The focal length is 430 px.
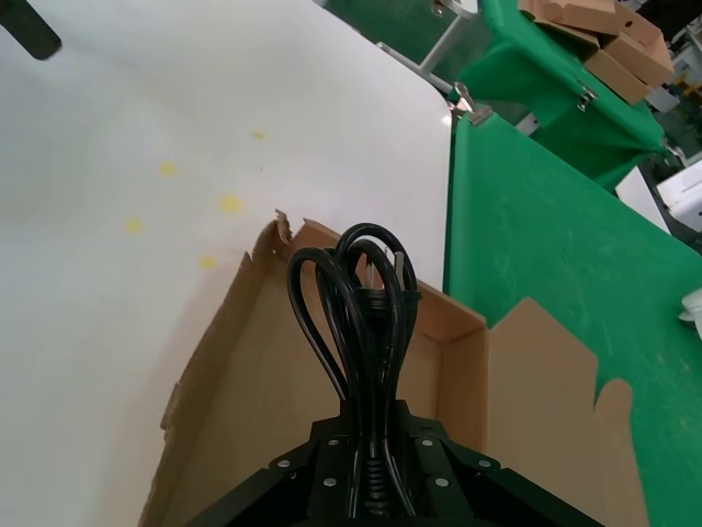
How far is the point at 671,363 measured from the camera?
0.51 metres

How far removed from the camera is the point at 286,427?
27.6cm

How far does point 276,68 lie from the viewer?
43.8 centimetres

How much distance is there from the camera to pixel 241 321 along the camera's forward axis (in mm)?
285

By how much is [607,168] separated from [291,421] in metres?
1.17

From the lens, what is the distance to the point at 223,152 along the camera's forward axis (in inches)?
14.00

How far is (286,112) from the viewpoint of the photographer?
16.39 inches

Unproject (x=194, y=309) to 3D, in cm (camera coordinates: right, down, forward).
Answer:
(-10.5, 2.9, 28.4)

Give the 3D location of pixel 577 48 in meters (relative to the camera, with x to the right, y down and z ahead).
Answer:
(0.547, -0.527, 1.036)

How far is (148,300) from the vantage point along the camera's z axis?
272 millimetres

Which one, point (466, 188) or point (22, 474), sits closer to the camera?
point (22, 474)

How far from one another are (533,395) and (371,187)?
0.784ft

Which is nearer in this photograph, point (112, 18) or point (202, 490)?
point (202, 490)

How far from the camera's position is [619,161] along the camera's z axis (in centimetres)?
110.5

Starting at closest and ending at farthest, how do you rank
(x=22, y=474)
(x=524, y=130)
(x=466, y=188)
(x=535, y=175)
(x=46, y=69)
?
(x=22, y=474)
(x=46, y=69)
(x=466, y=188)
(x=535, y=175)
(x=524, y=130)

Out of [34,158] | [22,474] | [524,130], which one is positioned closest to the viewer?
[22,474]

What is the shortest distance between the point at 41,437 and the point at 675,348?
64.6 centimetres

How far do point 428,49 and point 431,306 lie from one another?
225.8cm

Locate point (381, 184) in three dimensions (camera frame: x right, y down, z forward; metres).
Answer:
(0.029, -0.082, 0.438)

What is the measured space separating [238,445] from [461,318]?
7.43 inches

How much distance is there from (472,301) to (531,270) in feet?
0.37

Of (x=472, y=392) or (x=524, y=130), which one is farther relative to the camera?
(x=524, y=130)

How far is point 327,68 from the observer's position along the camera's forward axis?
48.3cm
